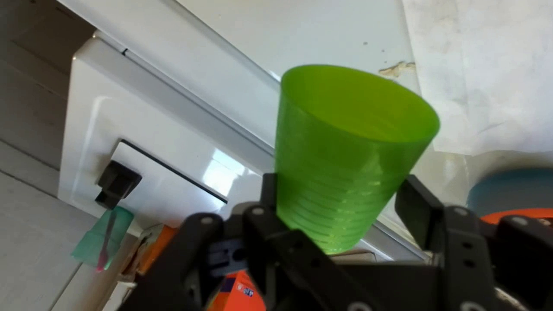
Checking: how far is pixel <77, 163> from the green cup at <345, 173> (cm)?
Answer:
Approx. 66.8 cm
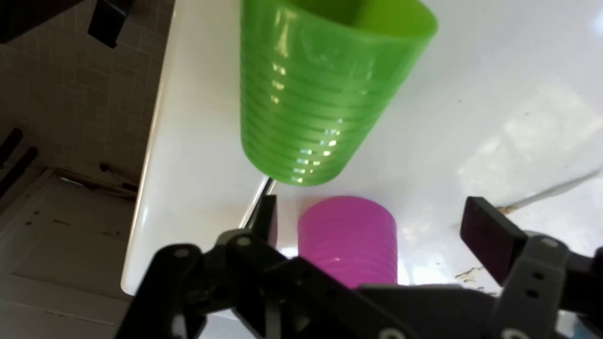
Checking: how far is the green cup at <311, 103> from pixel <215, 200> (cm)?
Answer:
Approx. 15.8 cm
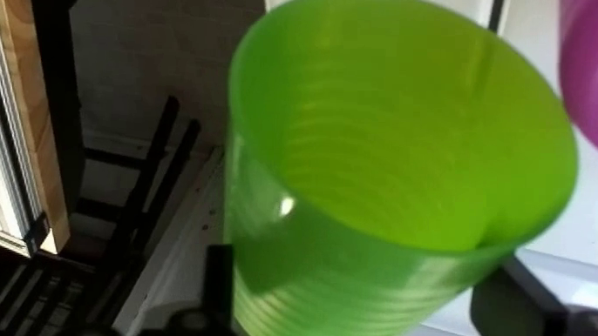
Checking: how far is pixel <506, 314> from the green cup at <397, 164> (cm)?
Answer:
Approx. 5.3 cm
